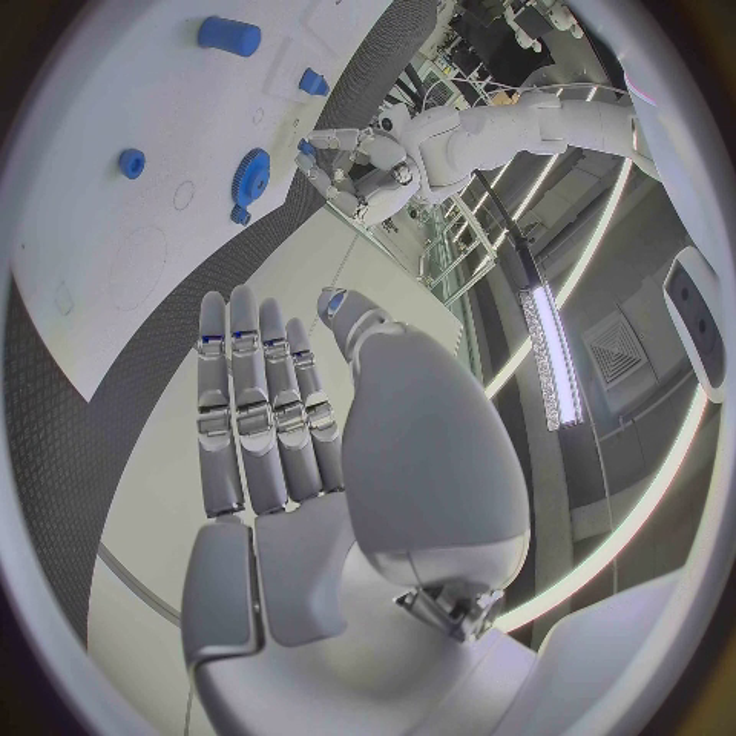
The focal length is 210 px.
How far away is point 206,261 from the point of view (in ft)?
0.703

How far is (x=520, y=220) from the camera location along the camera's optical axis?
2375mm

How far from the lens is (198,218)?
0.155 meters

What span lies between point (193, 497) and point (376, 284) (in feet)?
3.712

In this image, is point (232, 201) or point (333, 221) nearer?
point (232, 201)

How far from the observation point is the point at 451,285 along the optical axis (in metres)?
2.542

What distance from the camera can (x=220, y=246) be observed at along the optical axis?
22.6 cm

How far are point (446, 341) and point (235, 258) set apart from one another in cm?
127.3

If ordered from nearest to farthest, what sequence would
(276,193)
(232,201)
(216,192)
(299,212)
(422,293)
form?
(216,192), (232,201), (276,193), (299,212), (422,293)

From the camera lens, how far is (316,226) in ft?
3.136

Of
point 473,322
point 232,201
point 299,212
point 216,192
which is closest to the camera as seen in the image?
point 216,192

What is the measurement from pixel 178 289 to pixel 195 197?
95 millimetres

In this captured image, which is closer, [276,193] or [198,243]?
[198,243]

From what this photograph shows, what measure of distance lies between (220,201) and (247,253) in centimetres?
17.3

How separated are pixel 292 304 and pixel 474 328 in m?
2.139

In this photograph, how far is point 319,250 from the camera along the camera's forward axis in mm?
958

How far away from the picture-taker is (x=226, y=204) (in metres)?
0.187

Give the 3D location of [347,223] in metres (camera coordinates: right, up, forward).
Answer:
(-0.071, 0.634, 1.030)

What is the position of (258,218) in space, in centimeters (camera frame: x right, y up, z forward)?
(-17.3, 20.2, 29.1)

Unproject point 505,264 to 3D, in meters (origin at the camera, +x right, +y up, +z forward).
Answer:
(1.930, 1.095, 2.225)

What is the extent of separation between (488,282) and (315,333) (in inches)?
105.35

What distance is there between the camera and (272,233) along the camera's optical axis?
0.399m

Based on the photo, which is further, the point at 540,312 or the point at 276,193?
the point at 540,312
